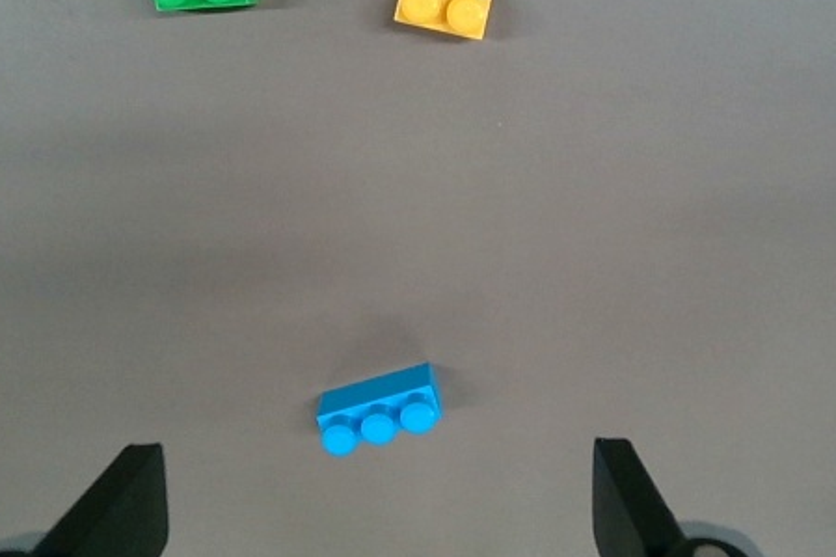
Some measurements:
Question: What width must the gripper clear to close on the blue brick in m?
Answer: 0.051m

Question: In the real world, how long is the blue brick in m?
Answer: 0.096m

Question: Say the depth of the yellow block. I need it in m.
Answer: 0.487m

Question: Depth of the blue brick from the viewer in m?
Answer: 0.570m

